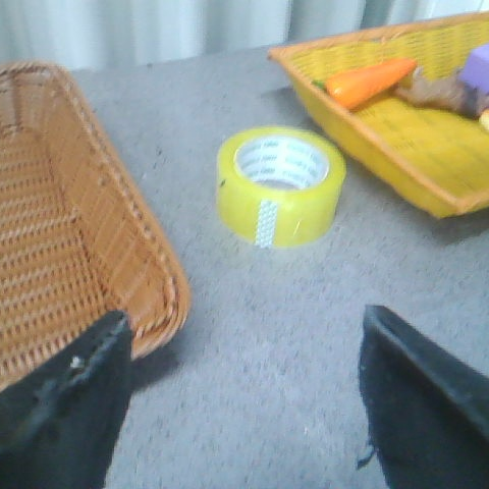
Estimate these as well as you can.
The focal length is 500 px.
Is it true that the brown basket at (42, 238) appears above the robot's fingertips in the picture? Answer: Yes.
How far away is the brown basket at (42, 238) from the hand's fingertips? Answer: Approximately 308 millimeters.
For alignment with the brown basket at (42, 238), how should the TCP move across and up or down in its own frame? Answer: 150 millimeters left and 73 millimeters down.
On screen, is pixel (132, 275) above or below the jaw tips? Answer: Above.
